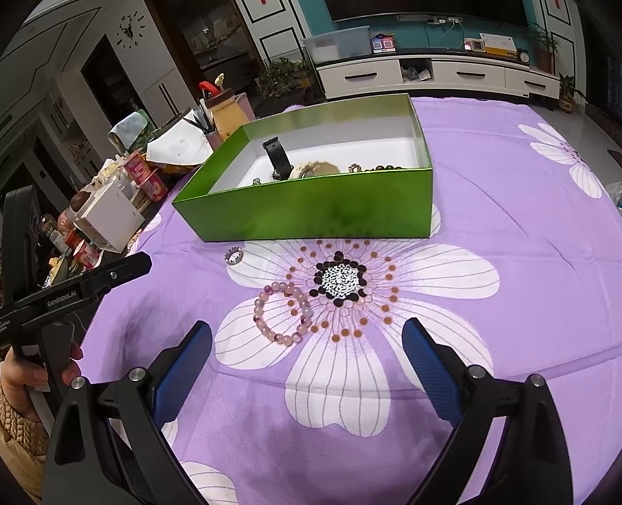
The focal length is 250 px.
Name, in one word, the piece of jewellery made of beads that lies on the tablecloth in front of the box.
Bracelet
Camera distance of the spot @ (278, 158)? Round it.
About 12 inches.
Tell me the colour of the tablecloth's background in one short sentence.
The tablecloth's background is purple.
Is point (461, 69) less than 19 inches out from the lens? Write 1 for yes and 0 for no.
0
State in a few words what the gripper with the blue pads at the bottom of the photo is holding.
Nothing, it's empty
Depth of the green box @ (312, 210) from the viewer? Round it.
About 8 inches.
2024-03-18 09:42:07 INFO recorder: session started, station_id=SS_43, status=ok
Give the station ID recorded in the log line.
SS_43
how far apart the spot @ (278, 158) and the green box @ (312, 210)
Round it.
About 5 inches.
